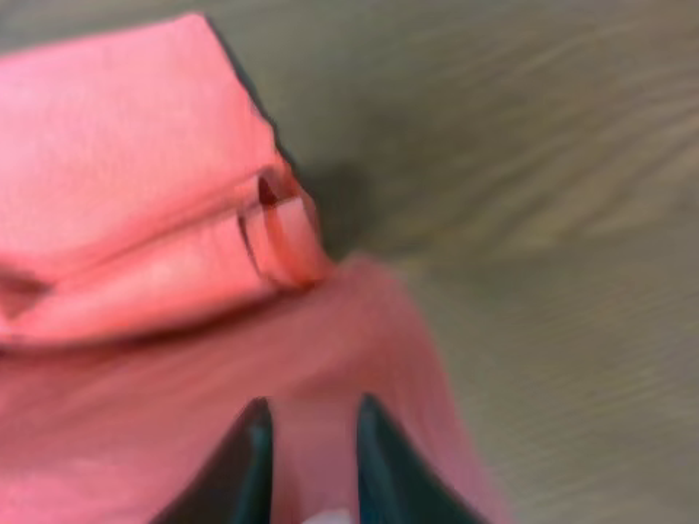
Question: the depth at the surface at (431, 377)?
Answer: It's about 264 millimetres away.

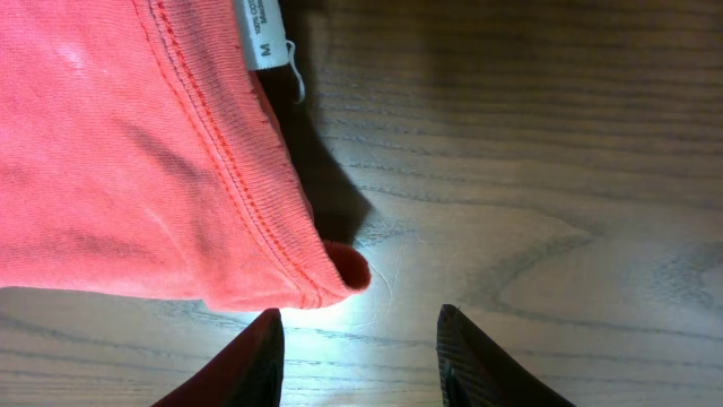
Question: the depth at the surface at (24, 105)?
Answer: It's about 126 millimetres away.

